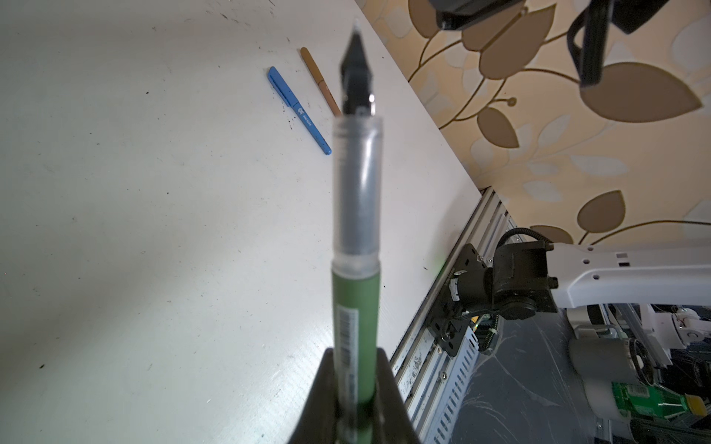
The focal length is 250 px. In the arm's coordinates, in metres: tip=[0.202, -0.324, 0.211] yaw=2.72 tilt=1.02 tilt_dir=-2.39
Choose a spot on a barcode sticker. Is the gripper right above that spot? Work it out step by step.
Barcode sticker: pixel (346, 315)
Where the gripper would land: (245, 354)
Error right in the image ≈ -0.024 m (as if seen from straight overhead; perspective puts the point's pixel right of the landing spot)
Error up in the image ≈ 0.012 m
Image right, in the arm's axes = (cos(yaw), sin(yaw)) = (cos(2.72), sin(2.72)) = (-0.912, 0.409)
Image up, in the arm's axes = (-sin(yaw), cos(yaw)) = (-0.409, -0.912)
Move = error right × image right + error up × image up = -0.024 × (-0.912, 0.409) + 0.012 × (-0.409, -0.912) = (0.017, -0.021) m
Goal = tip + move = (0.202, -0.324) + (0.017, -0.021) = (0.219, -0.345) m
Length of the move = √(0.017² + (-0.021)²) = 0.027 m
Lined up (within 0.02 m)? 0.027 ≥ 0.02, so no
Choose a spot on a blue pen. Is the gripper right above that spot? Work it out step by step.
Blue pen: pixel (277, 82)
Where the gripper would land: (245, 354)
Error right in the image ≈ -0.018 m (as if seen from straight overhead; perspective puts the point's pixel right of the landing spot)
Error up in the image ≈ 0.323 m
Image right, in the arm's axes = (cos(yaw), sin(yaw)) = (cos(2.72), sin(2.72)) = (-0.912, 0.409)
Image up, in the arm's axes = (-sin(yaw), cos(yaw)) = (-0.409, -0.912)
Move = error right × image right + error up × image up = -0.018 × (-0.912, 0.409) + 0.323 × (-0.409, -0.912) = (-0.116, -0.302) m
Goal = tip + move = (0.202, -0.324) + (-0.116, -0.302) = (0.086, -0.626) m
Length of the move = √((-0.116)² + (-0.302)²) = 0.324 m
Lined up (within 0.02 m)? 0.324 ≥ 0.02, so no
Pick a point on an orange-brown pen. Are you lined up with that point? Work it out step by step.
Orange-brown pen: pixel (307, 57)
Where the gripper would land: (245, 354)
Error right in the image ≈ 0.019 m
Error up in the image ≈ 0.398 m
Image right, in the arm's axes = (cos(yaw), sin(yaw)) = (cos(2.72), sin(2.72)) = (-0.912, 0.409)
Image up, in the arm's axes = (-sin(yaw), cos(yaw)) = (-0.409, -0.912)
Move = error right × image right + error up × image up = 0.019 × (-0.912, 0.409) + 0.398 × (-0.409, -0.912) = (-0.180, -0.355) m
Goal = tip + move = (0.202, -0.324) + (-0.180, -0.355) = (0.022, -0.679) m
Length of the move = √((-0.180)² + (-0.355)²) = 0.398 m
Lined up (within 0.02 m)? 0.398 ≥ 0.02, so no
